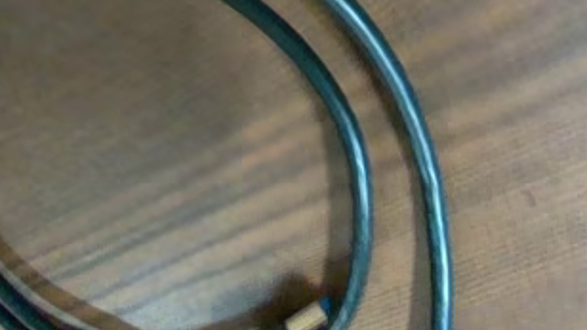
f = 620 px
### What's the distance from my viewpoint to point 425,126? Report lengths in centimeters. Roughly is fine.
16 cm

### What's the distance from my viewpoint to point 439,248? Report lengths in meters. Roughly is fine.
0.17 m

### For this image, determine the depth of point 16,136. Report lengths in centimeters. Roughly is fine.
19 cm

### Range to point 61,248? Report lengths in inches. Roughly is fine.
8 in

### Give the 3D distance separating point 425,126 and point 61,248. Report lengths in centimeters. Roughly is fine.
13 cm

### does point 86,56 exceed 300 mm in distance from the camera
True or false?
false

